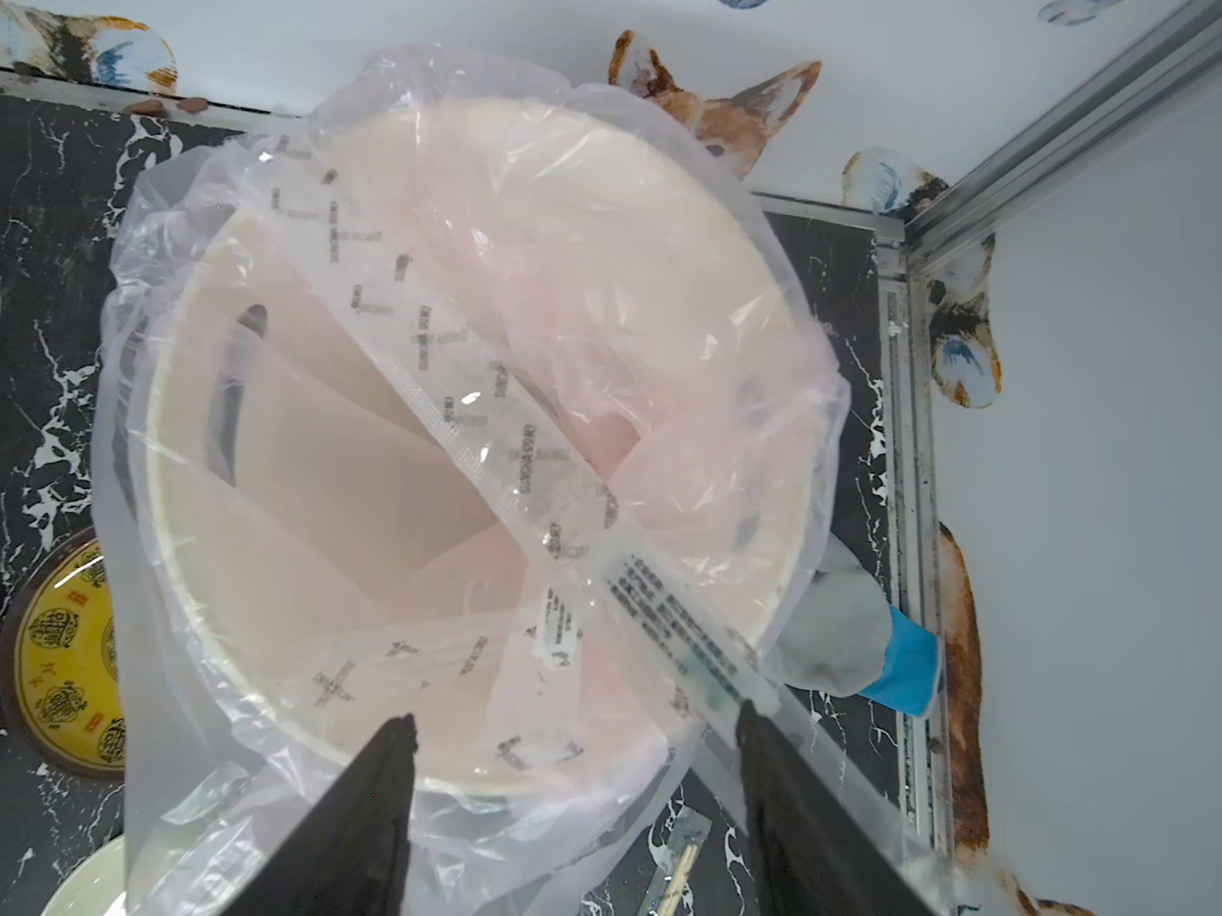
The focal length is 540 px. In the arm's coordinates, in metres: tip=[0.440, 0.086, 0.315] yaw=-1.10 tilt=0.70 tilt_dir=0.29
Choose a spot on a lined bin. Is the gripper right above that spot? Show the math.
Lined bin: pixel (668, 163)
Where the gripper would land: (522, 612)
Error right in the picture ≈ 0.036 m
Error up in the picture ≈ 0.152 m
Picture right, in the arm's axes = (cos(yaw), sin(yaw)) = (cos(-1.10), sin(-1.10)) = (0.454, -0.891)
Picture up, in the arm's axes = (-sin(yaw), cos(yaw)) = (0.891, 0.454)
Move = error right * picture right + error up * picture up = 0.036 * (0.454, -0.891) + 0.152 * (0.891, 0.454) = (0.152, 0.037) m
Target = tip + move = (0.440, 0.086) + (0.152, 0.037) = (0.592, 0.123) m
Distance to move = sqrt(0.152^2 + 0.037^2) = 0.156 m
Lined up (within 0.02 m)? 0.156 >= 0.02, so no
